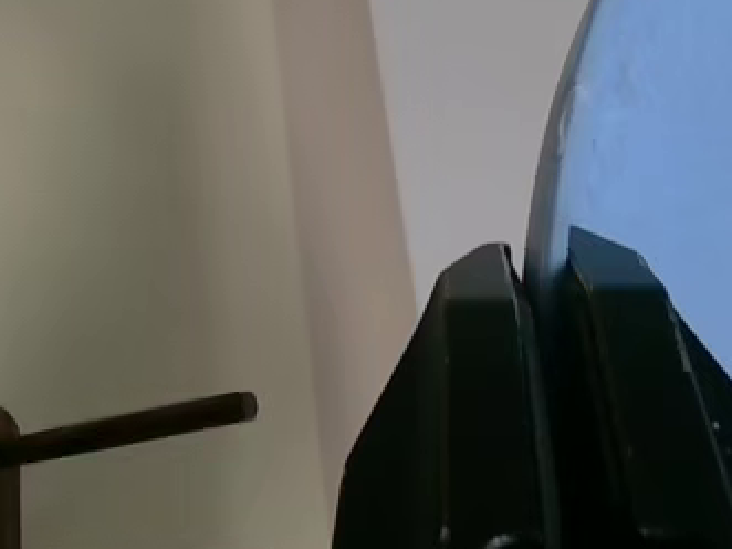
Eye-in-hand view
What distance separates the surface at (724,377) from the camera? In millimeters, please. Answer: 71 mm
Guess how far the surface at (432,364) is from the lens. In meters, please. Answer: 0.073 m
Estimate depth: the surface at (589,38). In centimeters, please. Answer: 9.1 cm
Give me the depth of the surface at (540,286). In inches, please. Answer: 3.3 in
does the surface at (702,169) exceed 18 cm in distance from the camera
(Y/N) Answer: N
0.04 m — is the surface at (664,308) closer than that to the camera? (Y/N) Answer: N
